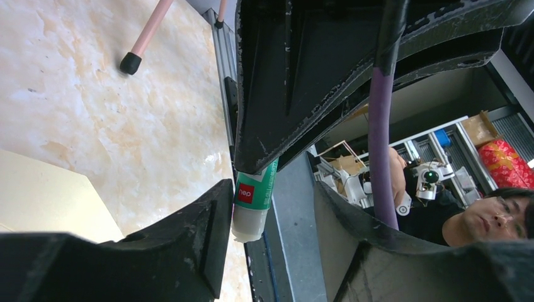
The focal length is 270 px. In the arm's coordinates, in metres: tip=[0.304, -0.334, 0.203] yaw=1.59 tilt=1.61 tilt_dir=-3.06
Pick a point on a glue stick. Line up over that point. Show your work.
Glue stick: at (252, 195)
Going straight down, the gripper lands at: (85, 263)
Gap right in the picture ≈ -0.011 m (measured parallel to the ground, though from here the point appears right of the landing spot)
Gap up in the picture ≈ -0.012 m (measured parallel to the ground, though from here the point appears above the landing spot)
Picture right, in the arm's axes = (cos(yaw), sin(yaw)) = (cos(1.59), sin(1.59)) = (-0.019, 1.000)
Picture up, in the arm's axes = (-sin(yaw), cos(yaw)) = (-1.000, -0.019)
Move = gap right * picture right + gap up * picture up = -0.011 * (-0.019, 1.000) + (-0.012) * (-1.000, -0.019) = (0.012, -0.011) m
Goal = tip + move = (0.304, -0.334) + (0.012, -0.011) = (0.316, -0.345) m
Distance to move = sqrt(0.012^2 + (-0.011)^2) = 0.016 m
Lined up before moving (within 0.02 m)? 0.016 < 0.02, so yes
